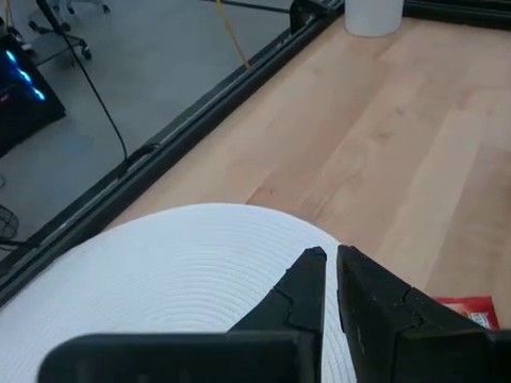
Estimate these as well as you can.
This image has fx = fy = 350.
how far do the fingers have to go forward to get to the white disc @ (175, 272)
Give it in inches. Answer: 6.5 in from the fingertips.
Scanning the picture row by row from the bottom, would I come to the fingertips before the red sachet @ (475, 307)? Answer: No.
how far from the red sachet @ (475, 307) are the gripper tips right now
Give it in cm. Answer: Distance is 20.7 cm.
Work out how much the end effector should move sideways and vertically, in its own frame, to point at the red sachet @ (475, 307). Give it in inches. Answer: You'd move 5.0 in to the right and 4.5 in down.
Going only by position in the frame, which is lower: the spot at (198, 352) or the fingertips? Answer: In the frame, the spot at (198, 352) appears lower than the fingertips.
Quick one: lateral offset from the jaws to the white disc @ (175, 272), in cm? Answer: Looks like 11.7 cm to the left.
